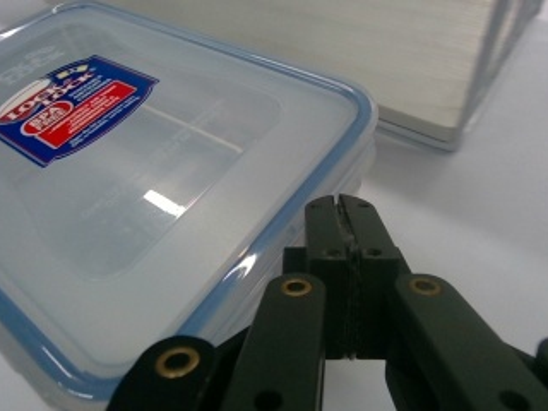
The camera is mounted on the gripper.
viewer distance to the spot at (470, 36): 22.9 cm
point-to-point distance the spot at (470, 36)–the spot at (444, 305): 23.1 cm
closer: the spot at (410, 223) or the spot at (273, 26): The spot at (410, 223)
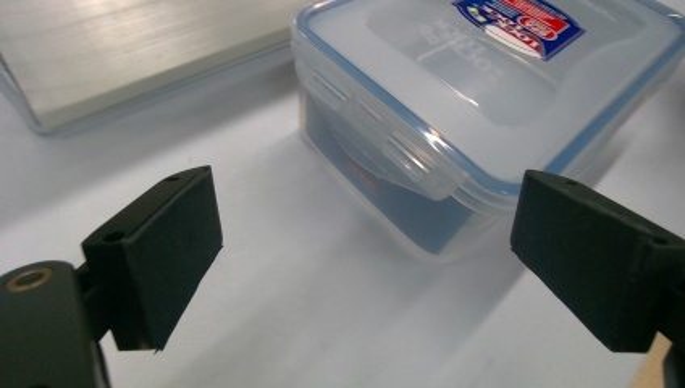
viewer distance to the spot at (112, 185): 16.6 cm
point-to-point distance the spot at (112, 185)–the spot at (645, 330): 19.8 cm
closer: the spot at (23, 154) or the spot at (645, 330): The spot at (645, 330)
